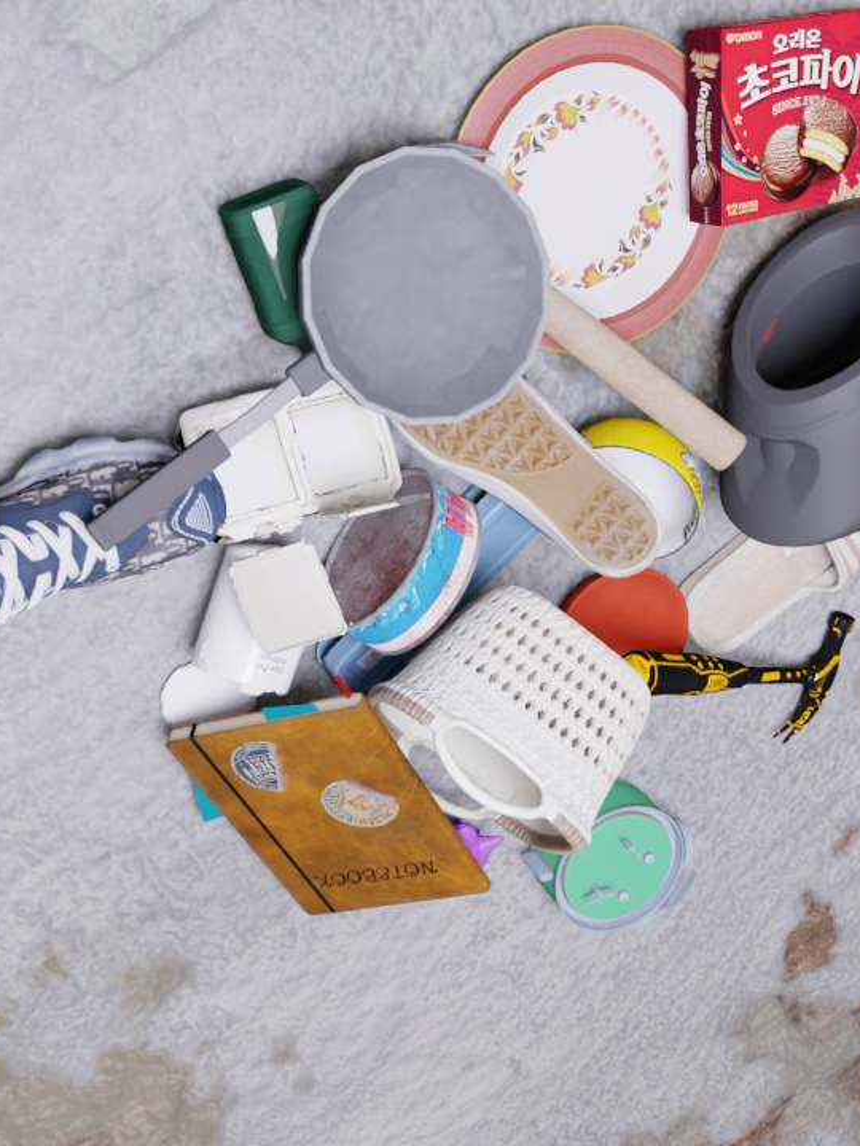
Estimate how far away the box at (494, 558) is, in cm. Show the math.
Edge pixels: (334, 679), (512, 509)
Real size ≈ 19.1 cm
Apparent size = √((512 − 334)² + (679 − 509)²) = 246 px
Focal length ≈ 1460 px
Distance from the camera = focal length × real size ÷ apparent size = 1460 × 19.1 ÷ 246 = 113.4 cm
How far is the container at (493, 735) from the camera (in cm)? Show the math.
Edge pixels: (375, 687), (585, 848)
Real size ≈ 19.3 cm
Apparent size = √((585 − 375)² + (848 − 687)²) = 265 px
Distance from the camera = focal length × real size ÷ apparent size = 1460 × 19.3 ÷ 265 = 106.3 cm
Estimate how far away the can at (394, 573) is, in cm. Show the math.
Edge pixels: (448, 488), (349, 637)
Real size ≈ 12.9 cm
Apparent size = √((448 − 349)² + (637 − 488)²) = 179 px
Distance from the camera = focal length × real size ÷ apparent size = 1460 × 12.9 ÷ 179 = 105.2 cm
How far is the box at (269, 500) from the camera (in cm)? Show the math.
Edge pixels: (260, 390), (345, 631)
Real size ≈ 17.3 cm
Apparent size = √((345 − 260)² + (631 − 390)²) = 256 px
Distance from the camera = focal length × real size ÷ apparent size = 1460 × 17.3 ÷ 256 = 98.7 cm
